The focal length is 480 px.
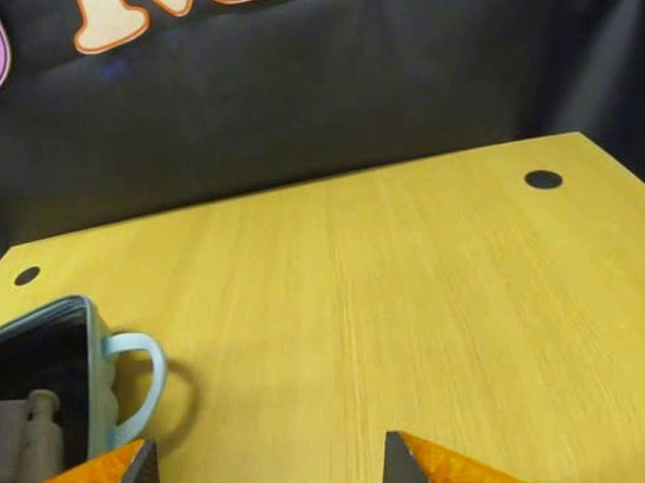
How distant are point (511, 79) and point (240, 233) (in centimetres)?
52.7

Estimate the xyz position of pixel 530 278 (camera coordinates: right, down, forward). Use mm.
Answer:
(227, 44, 471)

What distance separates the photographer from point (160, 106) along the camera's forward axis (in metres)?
0.678

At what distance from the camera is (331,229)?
64.1cm

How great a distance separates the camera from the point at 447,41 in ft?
2.128

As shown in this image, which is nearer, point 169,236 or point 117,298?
point 117,298

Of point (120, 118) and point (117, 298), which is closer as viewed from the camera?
point (117, 298)

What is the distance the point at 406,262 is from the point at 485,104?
1.228 feet

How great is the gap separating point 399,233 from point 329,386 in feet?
0.872

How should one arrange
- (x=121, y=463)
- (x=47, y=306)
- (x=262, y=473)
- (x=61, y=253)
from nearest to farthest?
(x=121, y=463) < (x=262, y=473) < (x=47, y=306) < (x=61, y=253)

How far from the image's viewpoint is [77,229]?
0.811m

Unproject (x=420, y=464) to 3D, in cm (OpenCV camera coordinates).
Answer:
(3.0, 7.3, 12.0)

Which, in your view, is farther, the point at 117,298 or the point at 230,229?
the point at 230,229

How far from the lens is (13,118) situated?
65.5 cm

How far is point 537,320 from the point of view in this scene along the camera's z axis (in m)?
0.417

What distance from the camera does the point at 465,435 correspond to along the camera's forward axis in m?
0.329

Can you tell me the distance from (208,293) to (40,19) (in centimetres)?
56.5

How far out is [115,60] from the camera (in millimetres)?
623

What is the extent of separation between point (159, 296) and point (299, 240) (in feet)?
0.678

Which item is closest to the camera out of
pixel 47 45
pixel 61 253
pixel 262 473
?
pixel 262 473

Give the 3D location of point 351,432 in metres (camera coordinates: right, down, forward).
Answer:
(0.028, 0.179, 0.359)

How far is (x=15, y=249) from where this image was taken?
0.825 m

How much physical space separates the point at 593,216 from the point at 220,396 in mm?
506
